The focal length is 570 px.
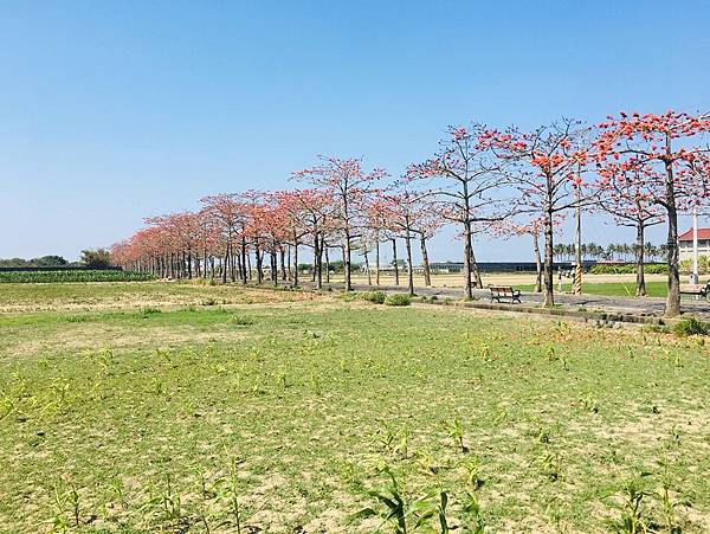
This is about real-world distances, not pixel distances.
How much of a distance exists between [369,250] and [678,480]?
188 ft

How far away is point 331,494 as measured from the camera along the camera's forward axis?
4965 millimetres

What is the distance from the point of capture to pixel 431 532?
3137 mm

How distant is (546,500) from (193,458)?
3542 millimetres

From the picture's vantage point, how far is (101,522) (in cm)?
458

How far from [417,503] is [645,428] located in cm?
474

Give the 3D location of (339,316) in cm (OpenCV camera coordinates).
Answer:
(-64, 198, 2259)

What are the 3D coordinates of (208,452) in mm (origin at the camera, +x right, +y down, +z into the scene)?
(-1590, 2022, 6172)

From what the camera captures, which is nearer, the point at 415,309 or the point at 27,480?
the point at 27,480

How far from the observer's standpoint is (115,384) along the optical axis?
9914mm

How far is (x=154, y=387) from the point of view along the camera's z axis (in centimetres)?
940

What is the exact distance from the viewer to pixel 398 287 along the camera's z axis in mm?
49969

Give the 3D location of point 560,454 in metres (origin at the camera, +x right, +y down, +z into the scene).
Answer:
(2.10, 1.91, 5.79)

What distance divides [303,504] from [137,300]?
3648cm

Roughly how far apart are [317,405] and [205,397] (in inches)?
76.5

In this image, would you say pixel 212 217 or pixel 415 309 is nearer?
pixel 415 309

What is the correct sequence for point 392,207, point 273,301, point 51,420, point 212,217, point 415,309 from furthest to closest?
1. point 212,217
2. point 392,207
3. point 273,301
4. point 415,309
5. point 51,420

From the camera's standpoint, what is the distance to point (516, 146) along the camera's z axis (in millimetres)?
25031

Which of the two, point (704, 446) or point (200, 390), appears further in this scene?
point (200, 390)

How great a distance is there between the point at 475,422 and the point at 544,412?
1071mm

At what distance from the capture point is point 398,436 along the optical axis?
6434 millimetres

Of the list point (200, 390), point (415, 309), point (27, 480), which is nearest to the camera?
point (27, 480)

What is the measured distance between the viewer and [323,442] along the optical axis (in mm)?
6445
